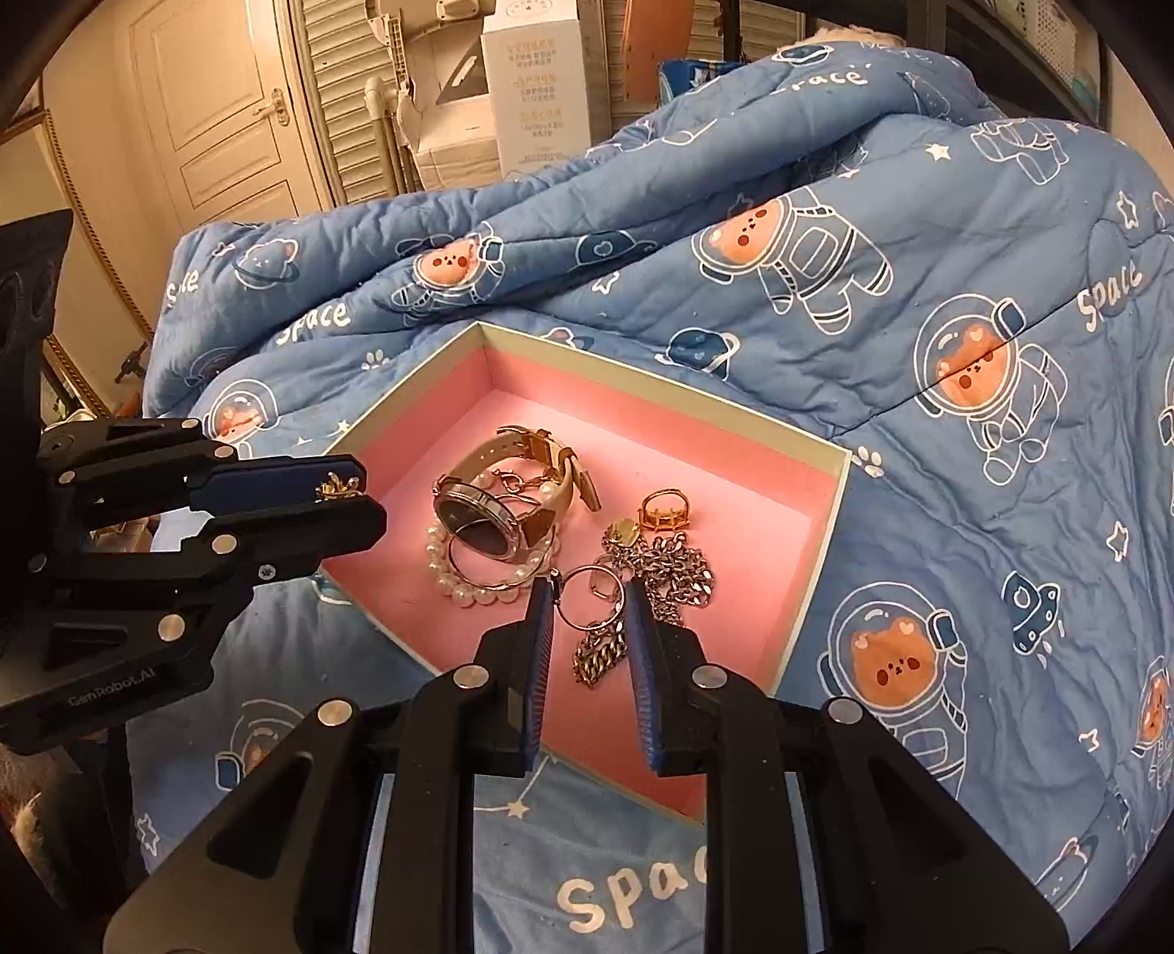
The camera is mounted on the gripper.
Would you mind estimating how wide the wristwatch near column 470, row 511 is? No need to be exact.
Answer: 6 cm.
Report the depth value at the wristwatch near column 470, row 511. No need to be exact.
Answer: 18 cm.
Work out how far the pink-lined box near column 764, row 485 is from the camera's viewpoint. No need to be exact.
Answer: 20 cm.
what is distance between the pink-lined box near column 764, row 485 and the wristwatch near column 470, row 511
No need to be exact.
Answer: 13 cm.
